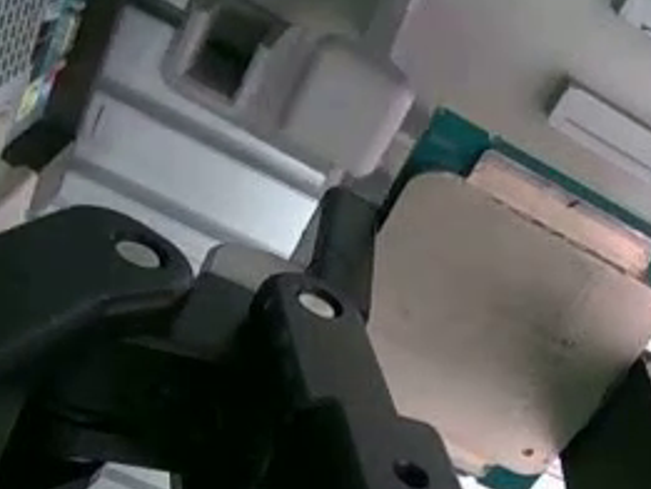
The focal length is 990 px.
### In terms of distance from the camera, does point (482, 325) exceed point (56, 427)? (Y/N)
Y

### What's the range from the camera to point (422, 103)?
40.8 cm

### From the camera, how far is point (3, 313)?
9.0 cm

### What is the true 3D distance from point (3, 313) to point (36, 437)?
1.8 cm

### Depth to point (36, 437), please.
10.2 cm

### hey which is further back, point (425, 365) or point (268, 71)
Point (268, 71)

